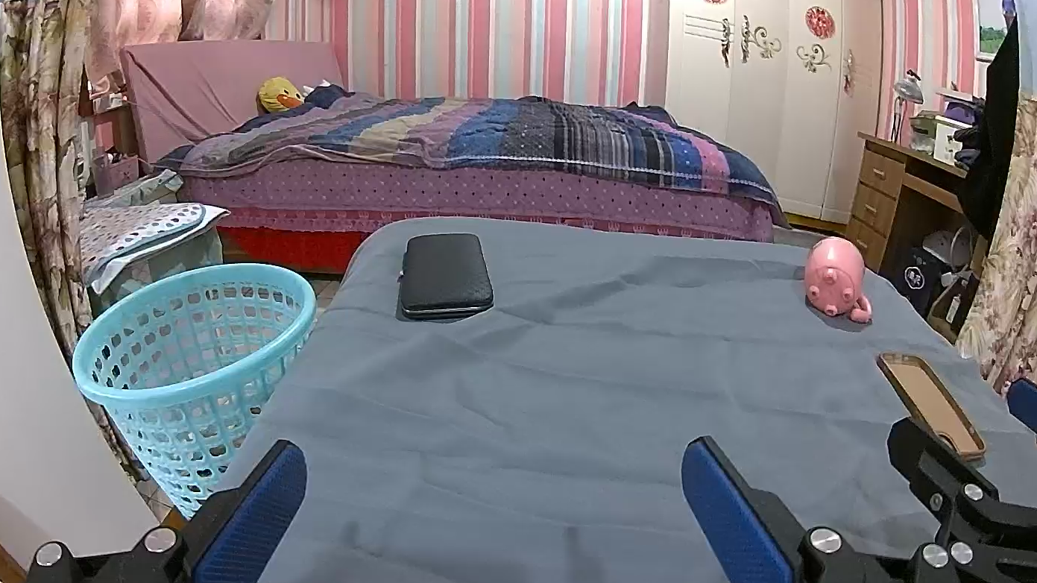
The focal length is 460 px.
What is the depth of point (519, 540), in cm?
20.8
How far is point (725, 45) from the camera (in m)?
2.091
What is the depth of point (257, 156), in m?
1.346
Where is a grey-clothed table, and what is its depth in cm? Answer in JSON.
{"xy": [566, 437], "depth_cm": 27.1}
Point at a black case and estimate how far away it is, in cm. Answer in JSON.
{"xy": [444, 276], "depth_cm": 43.2}
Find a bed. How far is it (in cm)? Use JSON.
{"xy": [477, 177], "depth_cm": 130.0}
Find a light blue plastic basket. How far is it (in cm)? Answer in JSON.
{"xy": [192, 363], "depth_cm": 47.0}
